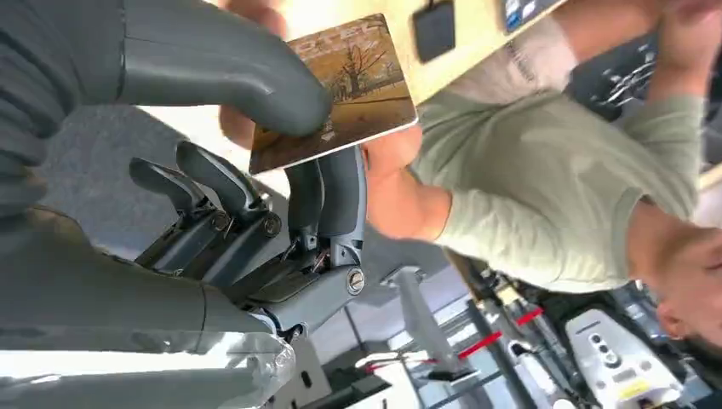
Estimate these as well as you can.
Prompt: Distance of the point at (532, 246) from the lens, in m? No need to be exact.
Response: 0.50 m

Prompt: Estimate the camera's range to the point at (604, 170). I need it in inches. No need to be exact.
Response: 22 in

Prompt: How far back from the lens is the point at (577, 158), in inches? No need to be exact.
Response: 22 in

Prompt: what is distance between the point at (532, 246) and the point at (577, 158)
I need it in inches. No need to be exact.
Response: 7 in

